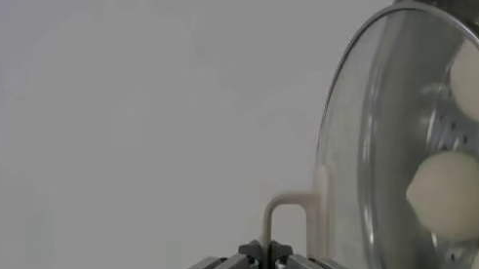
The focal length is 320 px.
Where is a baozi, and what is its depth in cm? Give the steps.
Pixel: (451, 196)
Edge pixels: (434, 233), (476, 157)
Size in pixels = √((476 − 434)² + (233 − 157)²) = 87 px
Physical size ≈ 6.5 cm
Distance = focal length × physical size / size in pixels = 320 × 6.5 / 87 = 23.9 cm
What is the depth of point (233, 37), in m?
0.51
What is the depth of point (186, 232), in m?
0.49
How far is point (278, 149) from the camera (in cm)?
49.9
